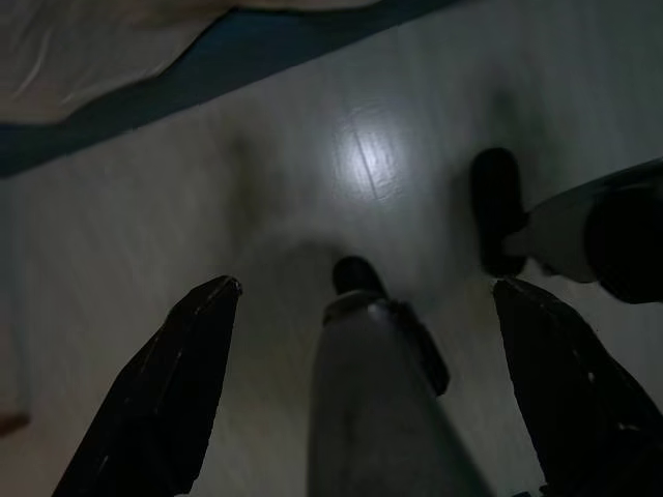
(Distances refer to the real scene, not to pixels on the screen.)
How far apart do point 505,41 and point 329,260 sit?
388 millimetres

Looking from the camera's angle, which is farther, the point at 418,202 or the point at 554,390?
the point at 418,202

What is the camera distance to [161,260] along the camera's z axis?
615 mm

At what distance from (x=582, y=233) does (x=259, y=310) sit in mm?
451

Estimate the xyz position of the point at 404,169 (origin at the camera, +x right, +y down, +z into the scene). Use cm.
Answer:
(10.0, -11.1, 60.5)

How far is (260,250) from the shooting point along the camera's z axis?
621 millimetres

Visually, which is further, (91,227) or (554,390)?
(91,227)

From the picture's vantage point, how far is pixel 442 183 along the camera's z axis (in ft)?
2.00

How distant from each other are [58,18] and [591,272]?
422mm

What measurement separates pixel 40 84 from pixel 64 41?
0.05 m

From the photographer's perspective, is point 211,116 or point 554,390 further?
point 211,116

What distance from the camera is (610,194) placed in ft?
1.07

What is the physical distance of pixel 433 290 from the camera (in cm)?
63.6

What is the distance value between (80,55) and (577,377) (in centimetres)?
37.2

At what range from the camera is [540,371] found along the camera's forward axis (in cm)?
8.7

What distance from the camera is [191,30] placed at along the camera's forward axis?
0.35 metres

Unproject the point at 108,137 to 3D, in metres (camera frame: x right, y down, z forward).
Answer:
(-0.311, -0.151, 0.576)

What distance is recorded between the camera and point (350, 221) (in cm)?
61.4

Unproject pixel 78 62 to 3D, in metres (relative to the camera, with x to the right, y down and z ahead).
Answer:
(-0.196, -0.141, 0.320)

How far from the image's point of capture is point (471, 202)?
2.024 feet

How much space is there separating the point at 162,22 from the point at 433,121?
15.18 inches
